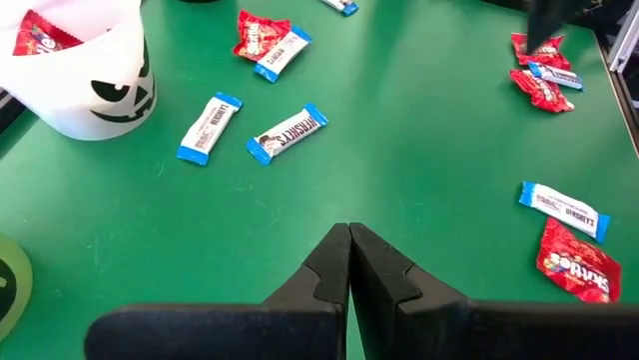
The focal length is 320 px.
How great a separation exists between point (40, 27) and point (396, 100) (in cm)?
38.8

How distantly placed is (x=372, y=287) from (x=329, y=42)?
43.9 cm

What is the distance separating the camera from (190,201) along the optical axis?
1.012 ft

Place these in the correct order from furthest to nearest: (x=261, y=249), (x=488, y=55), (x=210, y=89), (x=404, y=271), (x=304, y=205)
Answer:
(x=488, y=55) > (x=210, y=89) > (x=304, y=205) > (x=261, y=249) > (x=404, y=271)

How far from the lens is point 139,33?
292mm

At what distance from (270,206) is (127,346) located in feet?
0.927

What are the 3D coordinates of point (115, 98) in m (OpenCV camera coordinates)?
(-0.191, -0.078, 0.297)

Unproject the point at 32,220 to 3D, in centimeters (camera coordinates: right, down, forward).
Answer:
(-25.4, 3.3, 28.1)

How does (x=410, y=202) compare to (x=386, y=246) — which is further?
(x=410, y=202)

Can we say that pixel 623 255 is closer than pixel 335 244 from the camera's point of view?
No

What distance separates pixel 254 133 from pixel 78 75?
0.161m

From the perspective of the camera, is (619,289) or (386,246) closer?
(386,246)

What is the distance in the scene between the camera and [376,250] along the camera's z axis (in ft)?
0.271

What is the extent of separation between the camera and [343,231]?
0.098 m

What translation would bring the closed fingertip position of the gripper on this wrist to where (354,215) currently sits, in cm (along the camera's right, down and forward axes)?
(2.3, 1.4, 21.4)

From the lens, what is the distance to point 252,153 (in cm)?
34.3

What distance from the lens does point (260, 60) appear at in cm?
40.2

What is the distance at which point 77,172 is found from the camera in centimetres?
30.8

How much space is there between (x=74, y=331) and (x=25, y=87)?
194 mm

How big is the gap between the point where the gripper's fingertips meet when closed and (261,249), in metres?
0.201

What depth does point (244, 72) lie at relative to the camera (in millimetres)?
403

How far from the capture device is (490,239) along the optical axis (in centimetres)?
33.0

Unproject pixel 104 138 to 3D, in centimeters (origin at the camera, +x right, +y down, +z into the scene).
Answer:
(-22.3, -4.5, 32.9)

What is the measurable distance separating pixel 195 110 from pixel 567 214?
42.6 cm

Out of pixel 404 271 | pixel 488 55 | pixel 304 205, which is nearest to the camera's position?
pixel 404 271

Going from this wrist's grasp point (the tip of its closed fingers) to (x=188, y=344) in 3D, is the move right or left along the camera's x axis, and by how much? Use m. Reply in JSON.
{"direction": "left", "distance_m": 0.025}

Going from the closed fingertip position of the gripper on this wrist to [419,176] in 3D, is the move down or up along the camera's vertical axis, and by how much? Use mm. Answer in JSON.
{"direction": "up", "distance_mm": 26}
